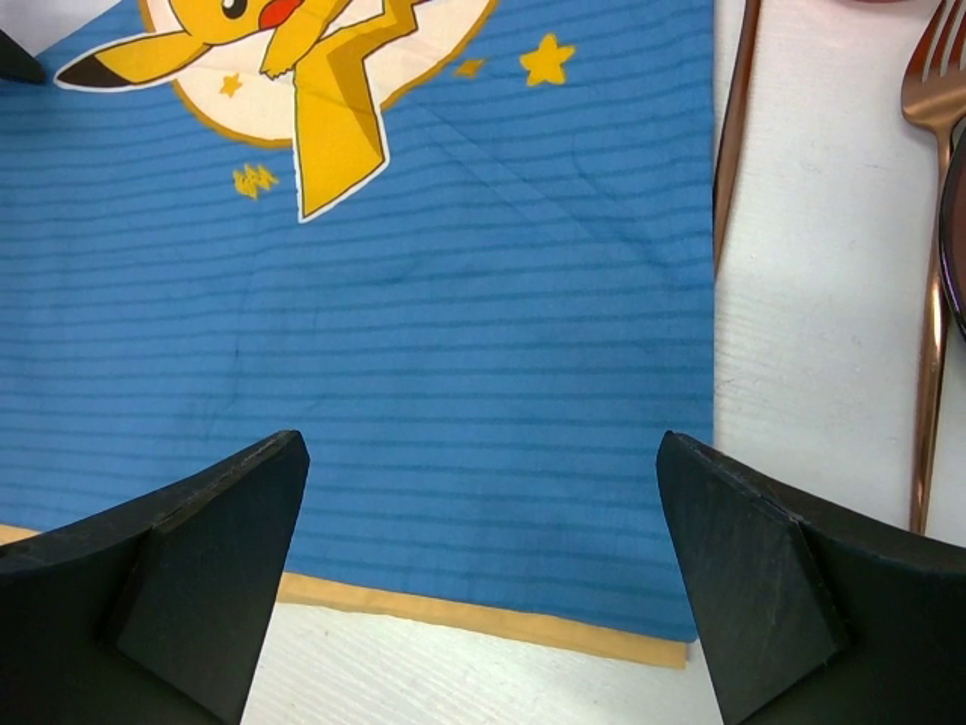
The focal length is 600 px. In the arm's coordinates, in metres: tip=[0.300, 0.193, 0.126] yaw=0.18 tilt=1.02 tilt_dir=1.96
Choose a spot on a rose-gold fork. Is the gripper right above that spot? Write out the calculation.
Rose-gold fork: at (924, 379)
Going straight down, the gripper lands at: (572, 440)
Gap right in the picture ≈ 0.135 m
Gap up in the picture ≈ 0.022 m
Picture right, in the arm's axes = (cos(yaw), sin(yaw)) = (cos(0.18), sin(0.18)) = (0.984, 0.179)
Picture up, in the arm's axes = (-sin(yaw), cos(yaw)) = (-0.179, 0.984)
Move = gap right × picture right + gap up × picture up = 0.135 × (0.984, 0.179) + 0.022 × (-0.179, 0.984) = (0.129, 0.046) m
New position = tip + move = (0.300, 0.193) + (0.129, 0.046) = (0.429, 0.239) m
Distance to move = √(0.129² + 0.046²) = 0.137 m
Lined up (within 0.02 m)? 0.137 ≥ 0.02, so no
